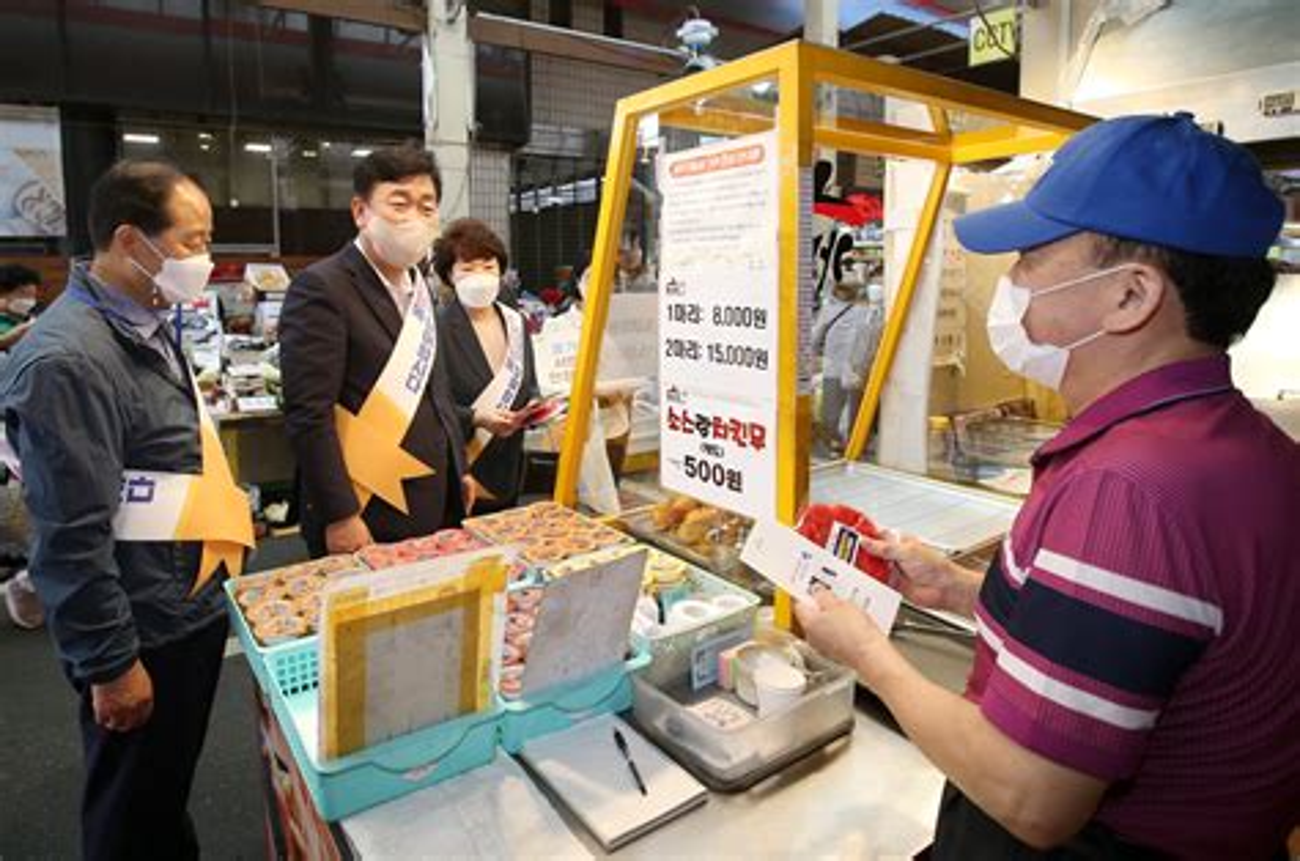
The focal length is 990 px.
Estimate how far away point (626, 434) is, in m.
2.177
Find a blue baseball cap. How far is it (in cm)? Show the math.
Pixel: (1139, 193)
Endpoints: (958, 217), (1265, 185)
Size in pixels = sqrt((1265 - 958)**2 + (217 - 185)**2) = 309 px
Real size ~ 28.5 cm
Depth = focal length * real size / size in pixels = 990 * 28.5 / 309 = 91.3 cm
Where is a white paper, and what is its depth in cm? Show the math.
Pixel: (719, 324)
Endpoints: (719, 143), (719, 505)
Size in pixels = 505 - 143 = 362 px
Real size ~ 58.7 cm
Depth = focal length * real size / size in pixels = 990 * 58.7 / 362 = 160.5 cm
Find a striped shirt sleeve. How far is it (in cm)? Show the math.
Pixel: (1098, 629)
Endpoints: (1065, 763), (1131, 483)
Size in pixels = sqrt((1131 - 1065)**2 + (763 - 483)**2) = 288 px
Real size ~ 24.3 cm
Depth = focal length * real size / size in pixels = 990 * 24.3 / 288 = 83.5 cm
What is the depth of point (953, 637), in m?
1.615
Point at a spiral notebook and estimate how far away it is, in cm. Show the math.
Pixel: (612, 780)
Endpoints: (525, 747), (689, 810)
Size in pixels = sqrt((689 - 525)**2 + (810 - 747)**2) = 176 px
Real size ~ 21.9 cm
Depth = focal length * real size / size in pixels = 990 * 21.9 / 176 = 123.2 cm
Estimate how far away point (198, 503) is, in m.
1.625
